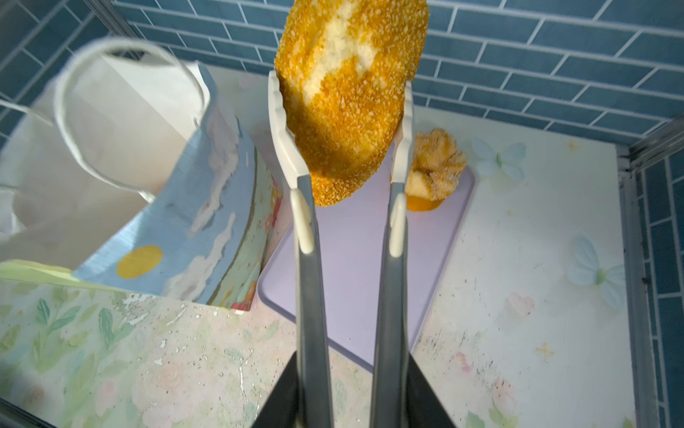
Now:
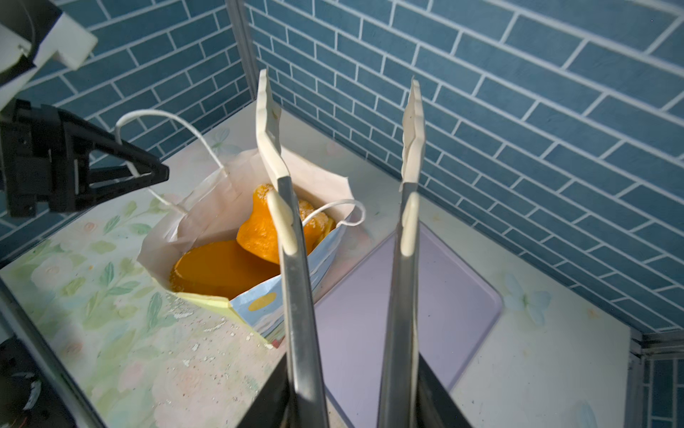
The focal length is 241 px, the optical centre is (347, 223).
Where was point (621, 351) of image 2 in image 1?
[609, 173]
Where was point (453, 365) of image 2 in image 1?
[436, 254]
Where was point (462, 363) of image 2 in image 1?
[445, 248]
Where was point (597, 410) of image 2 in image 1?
[595, 240]
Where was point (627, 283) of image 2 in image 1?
[604, 93]
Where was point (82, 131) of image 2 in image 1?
moved
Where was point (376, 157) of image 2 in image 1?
hidden
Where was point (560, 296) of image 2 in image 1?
[536, 143]
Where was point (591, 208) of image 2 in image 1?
[544, 10]
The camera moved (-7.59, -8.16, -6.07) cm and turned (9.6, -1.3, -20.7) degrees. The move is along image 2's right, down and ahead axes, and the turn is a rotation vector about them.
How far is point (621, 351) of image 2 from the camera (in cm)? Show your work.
Same point in image 1: (609, 173)
Lens distortion: small, but non-square pixels can throw off triangulation
Estimated depth ≈ 50.3 cm
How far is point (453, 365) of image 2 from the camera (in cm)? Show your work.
Same point in image 1: (436, 254)
Lens distortion: small, but non-square pixels can throw off triangulation
Estimated depth ≈ 46.0 cm
